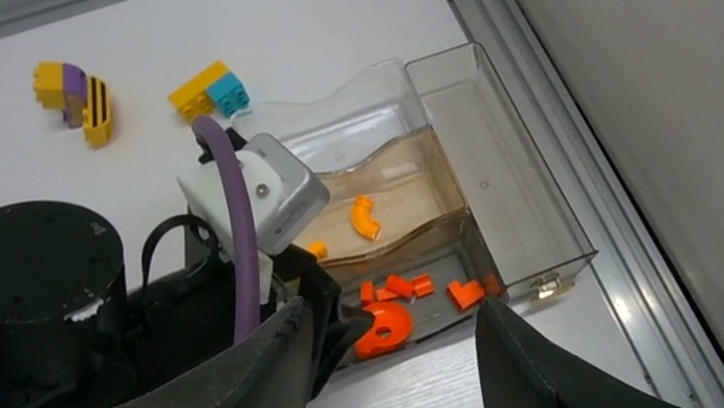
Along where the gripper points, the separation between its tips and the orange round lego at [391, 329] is 16 cm.
